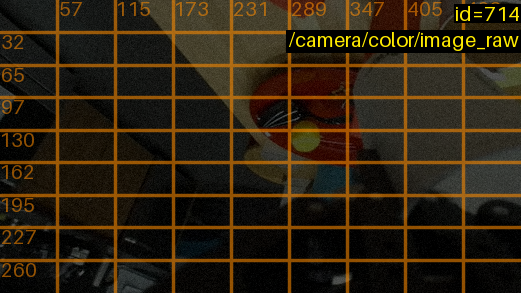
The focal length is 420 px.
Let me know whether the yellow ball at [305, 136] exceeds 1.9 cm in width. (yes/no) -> Yes
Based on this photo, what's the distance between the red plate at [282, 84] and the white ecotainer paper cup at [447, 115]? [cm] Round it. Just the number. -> 40
